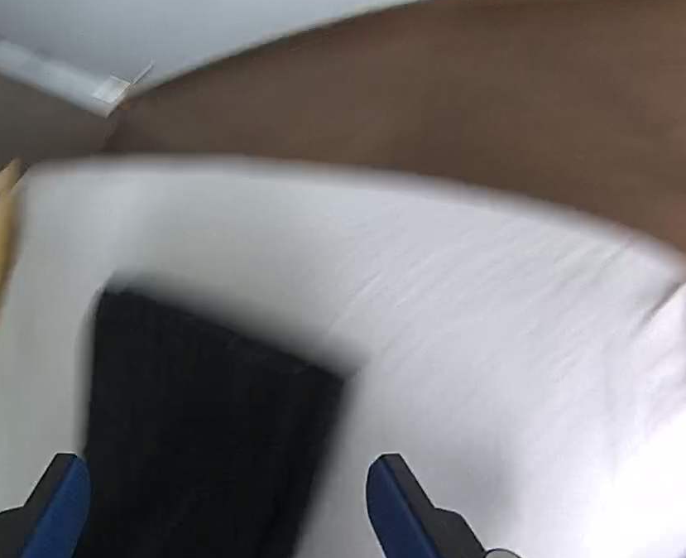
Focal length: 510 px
[INFO] brown wooden panel position in the image: (430, 83)
[INFO] more remote of point (389, 12) and point (207, 45): Point (207, 45)
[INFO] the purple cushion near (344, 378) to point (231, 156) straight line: Not in view
[INFO] the bed near (511, 349) camera depth: 0.191 meters
[INFO] point (98, 92) to point (434, 132) dist: 2.509 meters
